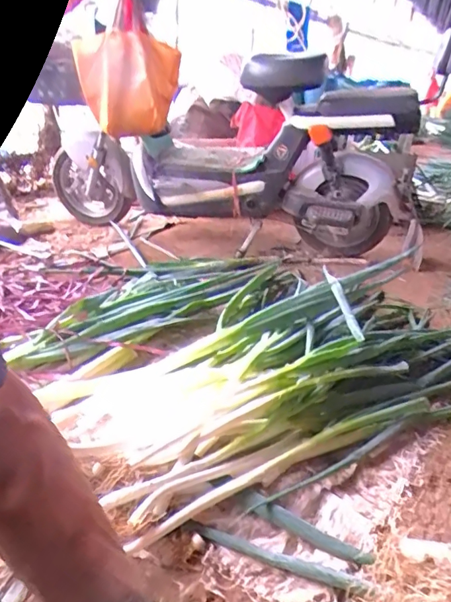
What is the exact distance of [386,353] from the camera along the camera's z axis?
104.8 cm

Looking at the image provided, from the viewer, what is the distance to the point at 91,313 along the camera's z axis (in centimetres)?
110.8

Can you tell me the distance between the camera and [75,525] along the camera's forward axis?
1.064 ft

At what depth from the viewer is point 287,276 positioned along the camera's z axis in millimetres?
1511

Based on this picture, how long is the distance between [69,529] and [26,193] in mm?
2171

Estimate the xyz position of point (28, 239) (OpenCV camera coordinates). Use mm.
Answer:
(-688, -216, 1679)

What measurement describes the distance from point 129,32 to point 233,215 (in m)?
0.688

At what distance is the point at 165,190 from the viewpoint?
66.54 inches

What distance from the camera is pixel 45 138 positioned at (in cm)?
224.5

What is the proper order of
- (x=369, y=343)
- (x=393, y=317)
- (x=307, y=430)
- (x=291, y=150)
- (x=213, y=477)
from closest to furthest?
(x=213, y=477) < (x=307, y=430) < (x=369, y=343) < (x=393, y=317) < (x=291, y=150)

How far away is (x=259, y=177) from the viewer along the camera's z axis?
1737 mm

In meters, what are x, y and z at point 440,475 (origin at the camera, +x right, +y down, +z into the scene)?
(0.349, 0.285, 0.782)

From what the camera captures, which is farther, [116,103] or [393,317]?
[116,103]

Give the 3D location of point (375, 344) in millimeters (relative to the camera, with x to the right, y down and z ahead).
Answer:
(318, 92, 1021)

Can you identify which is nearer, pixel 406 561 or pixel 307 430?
pixel 406 561

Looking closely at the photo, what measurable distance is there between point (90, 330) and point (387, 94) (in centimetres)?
111.7

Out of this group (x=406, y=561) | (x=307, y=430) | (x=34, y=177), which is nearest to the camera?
(x=406, y=561)

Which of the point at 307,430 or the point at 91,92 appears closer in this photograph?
the point at 307,430

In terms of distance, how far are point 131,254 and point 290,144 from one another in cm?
66.1

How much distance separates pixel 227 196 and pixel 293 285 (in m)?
0.437

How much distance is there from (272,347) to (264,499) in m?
0.348

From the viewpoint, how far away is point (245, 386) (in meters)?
0.829

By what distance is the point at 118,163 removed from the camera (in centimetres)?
177.1
